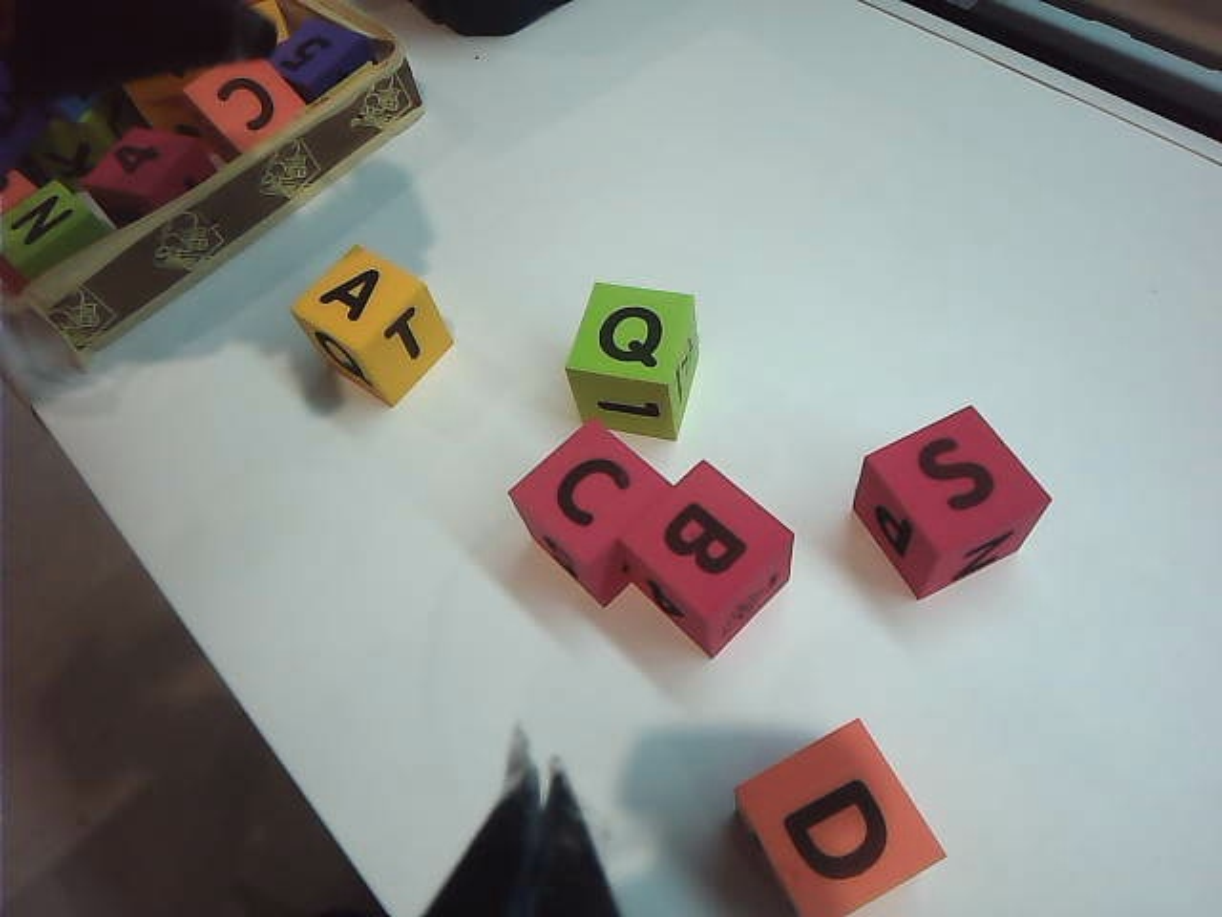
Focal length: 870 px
- required jaw opening for the pink-red block near [948, 501]: 6.8 cm
- front-most of the lime green block near [48, 228], the pink-red block near [948, 501]: The pink-red block
